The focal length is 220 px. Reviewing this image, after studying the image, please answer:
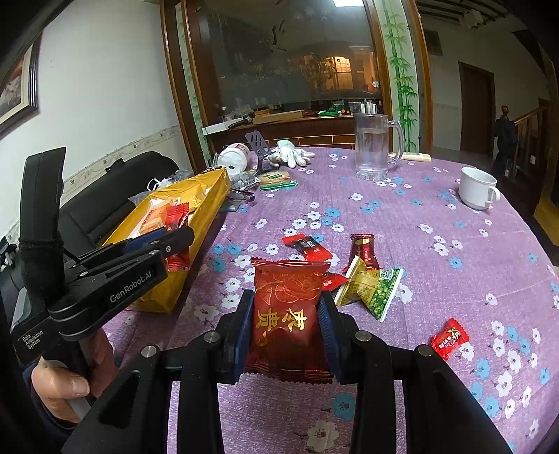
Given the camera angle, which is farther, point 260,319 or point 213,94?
point 213,94

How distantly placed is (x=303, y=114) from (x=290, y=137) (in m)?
0.16

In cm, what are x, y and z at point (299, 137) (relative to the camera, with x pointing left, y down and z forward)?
(-8.8, -60.8, 116.6)

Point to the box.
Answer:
[206,196]

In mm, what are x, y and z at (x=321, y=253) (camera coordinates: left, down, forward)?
(-45, 17, 266)

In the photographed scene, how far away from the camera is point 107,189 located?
95.8cm

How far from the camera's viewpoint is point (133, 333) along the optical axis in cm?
19.3

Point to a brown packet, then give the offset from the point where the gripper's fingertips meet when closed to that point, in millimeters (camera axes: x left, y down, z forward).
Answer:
[363,250], offset (-92, -24, 113)

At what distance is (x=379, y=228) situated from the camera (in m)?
0.30

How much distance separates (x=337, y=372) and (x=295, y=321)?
0.04 meters

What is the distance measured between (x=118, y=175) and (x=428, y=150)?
6.291 feet

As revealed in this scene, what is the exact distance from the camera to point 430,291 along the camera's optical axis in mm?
191

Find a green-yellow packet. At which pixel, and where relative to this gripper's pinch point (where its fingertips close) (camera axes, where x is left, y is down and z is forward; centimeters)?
(374, 292), offset (-8.1, 1.1, 5.2)

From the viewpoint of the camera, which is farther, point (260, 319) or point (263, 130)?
point (263, 130)

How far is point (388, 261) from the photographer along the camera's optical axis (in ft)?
0.79

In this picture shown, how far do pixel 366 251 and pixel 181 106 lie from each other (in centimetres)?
179.4

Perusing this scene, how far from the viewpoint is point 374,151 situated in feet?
1.35

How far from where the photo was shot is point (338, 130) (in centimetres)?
108.2

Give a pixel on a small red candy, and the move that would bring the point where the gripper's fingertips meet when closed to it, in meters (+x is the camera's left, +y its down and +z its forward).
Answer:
(450, 338), offset (-0.141, 0.048, 0.001)

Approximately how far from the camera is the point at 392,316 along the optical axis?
18.1 centimetres

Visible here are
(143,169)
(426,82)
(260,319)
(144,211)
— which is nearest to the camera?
(260,319)
